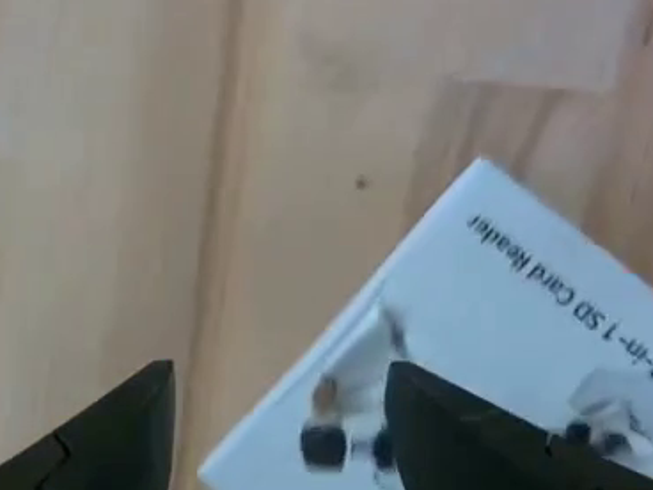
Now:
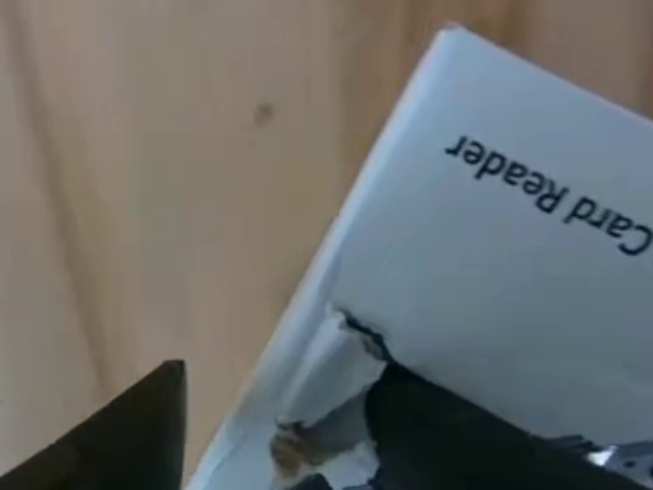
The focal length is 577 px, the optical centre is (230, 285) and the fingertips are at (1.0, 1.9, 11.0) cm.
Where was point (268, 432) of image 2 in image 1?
[314, 381]
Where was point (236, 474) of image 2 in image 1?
[280, 415]
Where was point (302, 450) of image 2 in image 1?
[334, 401]
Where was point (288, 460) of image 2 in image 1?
[323, 405]
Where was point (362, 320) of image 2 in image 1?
[393, 316]
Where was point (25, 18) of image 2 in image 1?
[234, 94]
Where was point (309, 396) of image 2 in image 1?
[348, 361]
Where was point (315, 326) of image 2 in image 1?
[365, 311]
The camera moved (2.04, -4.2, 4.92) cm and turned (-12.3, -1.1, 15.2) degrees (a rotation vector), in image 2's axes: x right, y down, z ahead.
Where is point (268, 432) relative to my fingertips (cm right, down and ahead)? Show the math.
Same point in image 1: (314, 381)
Lens distortion: small
With the camera's turn undone = (314, 381) rotated by (12.3, 1.1, -15.2) degrees = (330, 231)
Disparity in y = 231 - 432 = -201 px
Pixels from centre = 231 - 285 = -54 px
Depth = (focal length * move down - pixels from centre * move ahead) / disparity = (577 * (-4.2) - (-54) * 4.92) / (-201) = (-2423.4 - (-265.68)) / (-201) = -2157.72 / (-201) = 10.7 cm
Right of the camera = (x - centre x) * depth / focal length = (268 - 230) * 10.7 / 577 = 0.7 cm
Down from the camera = (y - centre y) * depth / focal length = (432 - 285) * 10.7 / 577 = 2.7 cm
From the fingertips = (right, down, depth) - fingertips = (0.7, 2.7, 10.7) - (1.0, 1.9, 11.0) = (-0.3, 0.8, -0.3) cm
Is that point where the fingertips would close? yes
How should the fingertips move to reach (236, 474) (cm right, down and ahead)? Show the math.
Same point in image 1: (280, 415)
Lens distortion: small
With the camera's turn undone = (280, 415) rotated by (12.3, 1.1, -15.2) degrees = (305, 272)
Disparity in y = 272 - 474 = -202 px
Pixels from centre = 272 - 285 = -13 px
Depth = (focal length * move down - pixels from centre * move ahead) / disparity = (577 * (-4.2) - (-13) * 4.92) / (-202) = (-2423.4 - (-63.96)) / (-202) = -2359.44 / (-202) = 11.7 cm
Right of the camera = (x - centre x) * depth / focal length = (236 - 230) * 11.7 / 577 = 0.1 cm
Down from the camera = (y - centre y) * depth / focal length = (474 - 285) * 11.7 / 577 = 3.8 cm
From the fingertips = (right, down, depth) - fingertips = (0.1, 3.8, 11.7) - (1.0, 1.9, 11.0) = (-0.9, 1.9, 0.7) cm
Is that point where the fingertips would close? no
